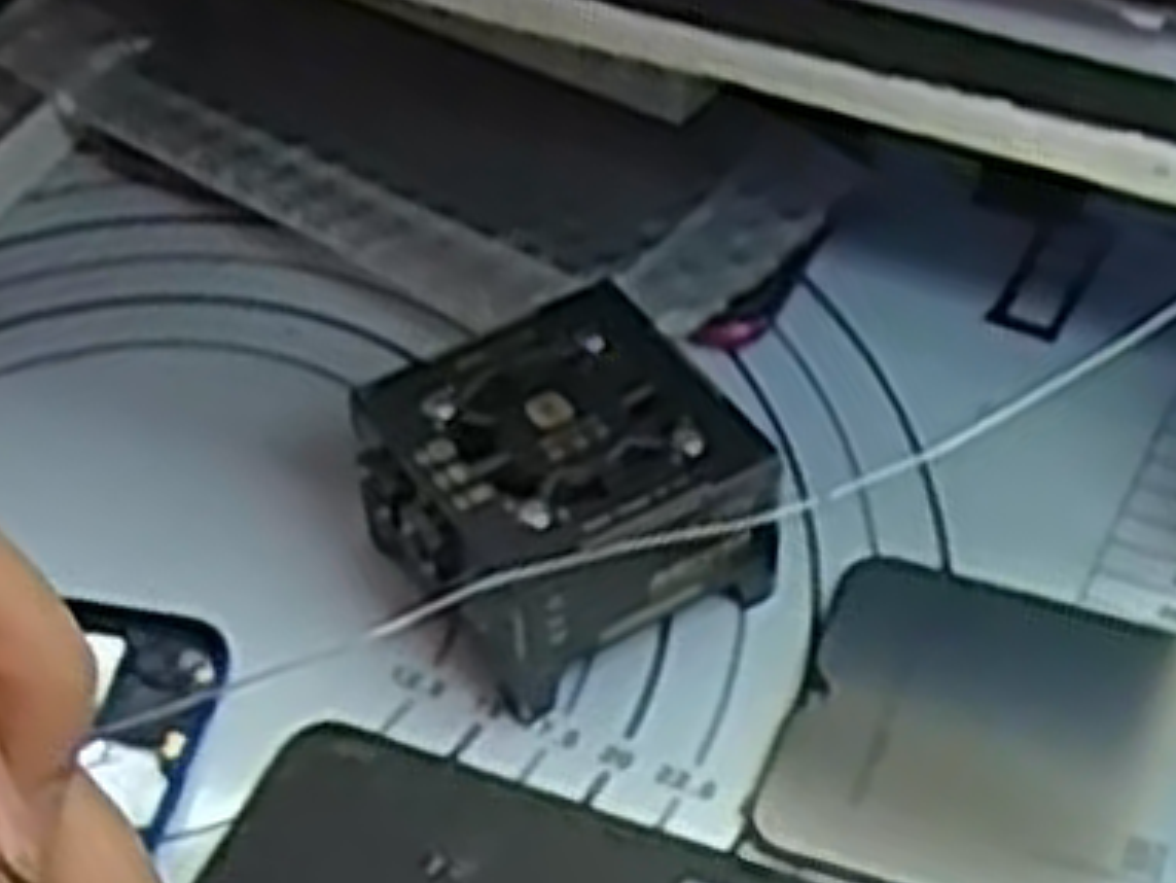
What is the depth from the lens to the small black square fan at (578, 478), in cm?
42.0
